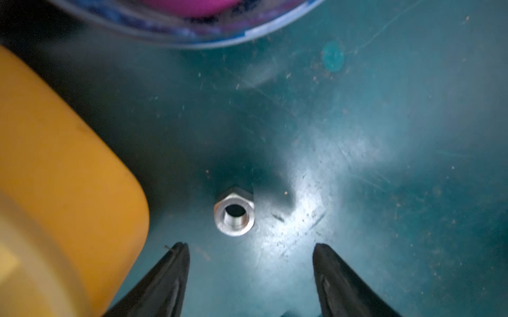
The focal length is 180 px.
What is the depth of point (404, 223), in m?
0.117
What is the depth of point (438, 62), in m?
0.095
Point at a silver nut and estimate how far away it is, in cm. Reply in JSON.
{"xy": [233, 208], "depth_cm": 11.1}
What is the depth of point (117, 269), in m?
0.072
